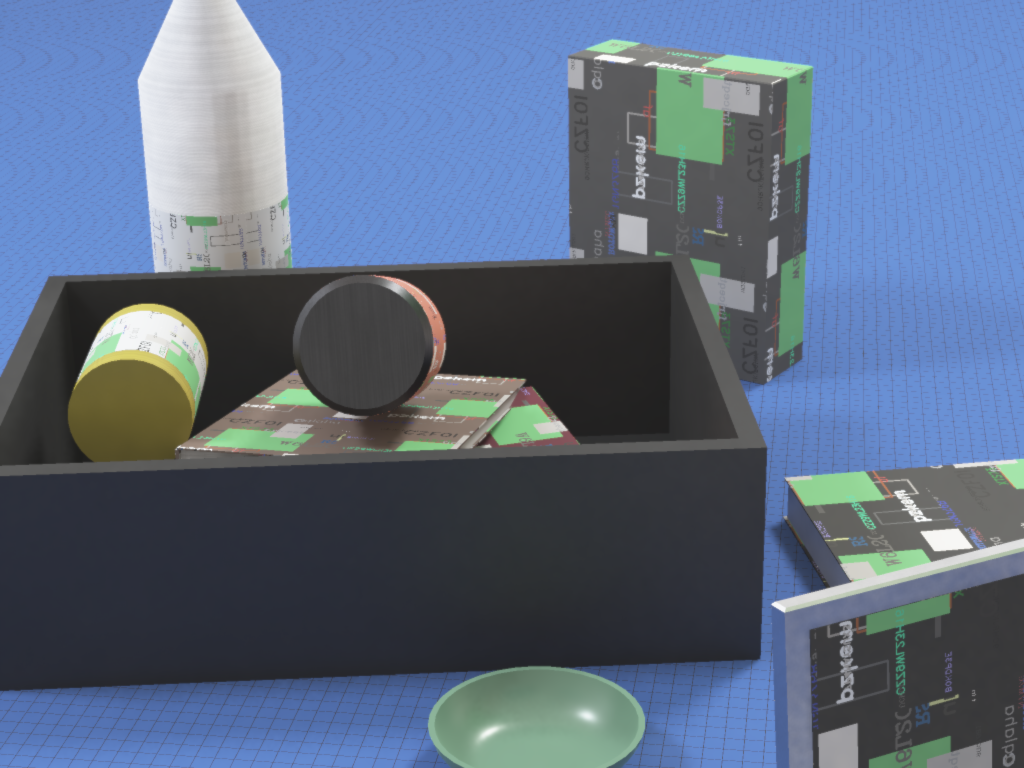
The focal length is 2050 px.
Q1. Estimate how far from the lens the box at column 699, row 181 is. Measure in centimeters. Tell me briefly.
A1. 138.2 cm from the camera.

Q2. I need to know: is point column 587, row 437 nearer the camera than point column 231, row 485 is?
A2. No.

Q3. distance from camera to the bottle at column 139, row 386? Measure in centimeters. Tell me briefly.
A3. Depth: 108.0 cm.

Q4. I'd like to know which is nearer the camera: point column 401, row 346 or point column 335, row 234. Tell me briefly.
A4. It looks like point column 401, row 346 is nearer.

